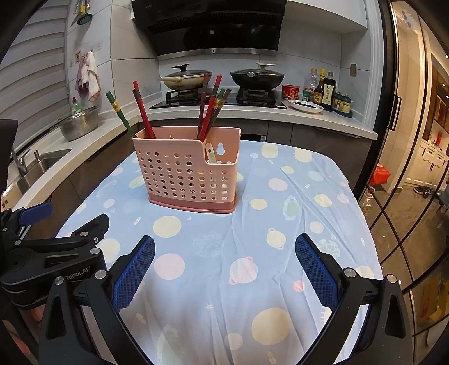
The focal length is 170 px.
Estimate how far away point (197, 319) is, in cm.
17.5
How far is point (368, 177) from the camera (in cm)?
83.5
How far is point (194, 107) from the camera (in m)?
0.786
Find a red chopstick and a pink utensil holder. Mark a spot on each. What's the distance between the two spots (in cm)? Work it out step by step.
Red chopstick: at (141, 108), depth ≈ 27.2 cm
Pink utensil holder: at (180, 179), depth ≈ 29.1 cm
Offset across the image ≈ 15.5 cm
Depth offset = 29.1 − 27.2 = 1.9 cm
Distance = √(offset across the image² + depth offset²) = √(15.5² + 1.9²) = 15.6 cm
